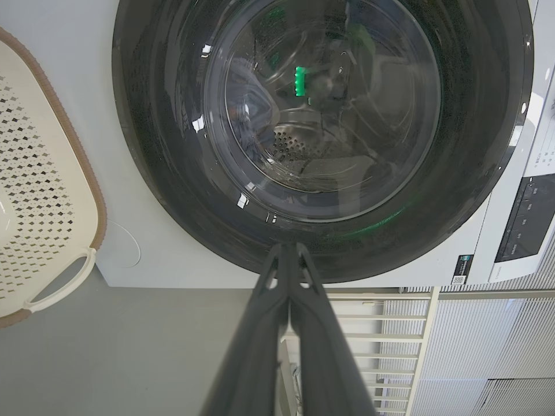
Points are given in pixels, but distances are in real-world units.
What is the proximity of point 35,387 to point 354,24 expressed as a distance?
2.215 ft

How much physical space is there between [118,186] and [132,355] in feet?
1.435

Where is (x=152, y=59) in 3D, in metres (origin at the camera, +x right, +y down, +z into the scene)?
(-0.132, -0.157, 0.299)

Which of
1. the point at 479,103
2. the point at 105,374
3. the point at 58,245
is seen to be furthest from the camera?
the point at 105,374

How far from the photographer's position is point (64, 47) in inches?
13.23

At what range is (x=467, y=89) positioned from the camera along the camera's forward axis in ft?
0.916

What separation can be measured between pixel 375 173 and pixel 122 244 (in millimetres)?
428

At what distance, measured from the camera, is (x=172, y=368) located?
80.8cm

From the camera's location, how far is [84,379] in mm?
524

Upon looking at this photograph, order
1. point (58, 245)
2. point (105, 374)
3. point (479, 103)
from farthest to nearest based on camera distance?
point (105, 374)
point (58, 245)
point (479, 103)

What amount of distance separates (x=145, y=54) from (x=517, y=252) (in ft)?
1.816

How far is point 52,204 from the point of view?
15.93 inches

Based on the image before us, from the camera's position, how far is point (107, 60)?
1.104ft

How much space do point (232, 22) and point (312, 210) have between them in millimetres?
254

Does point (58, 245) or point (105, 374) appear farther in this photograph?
point (105, 374)

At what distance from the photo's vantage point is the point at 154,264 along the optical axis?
0.505 meters

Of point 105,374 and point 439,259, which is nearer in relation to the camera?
point 439,259

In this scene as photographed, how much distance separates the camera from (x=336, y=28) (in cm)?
31.2

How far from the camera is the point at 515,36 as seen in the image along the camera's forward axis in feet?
0.772

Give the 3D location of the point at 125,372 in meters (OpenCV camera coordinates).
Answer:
(-0.329, 0.360, 0.627)

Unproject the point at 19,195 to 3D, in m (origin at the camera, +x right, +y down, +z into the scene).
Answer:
(-0.357, -0.017, 0.400)

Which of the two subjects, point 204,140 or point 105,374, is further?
point 105,374

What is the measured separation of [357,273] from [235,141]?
252mm
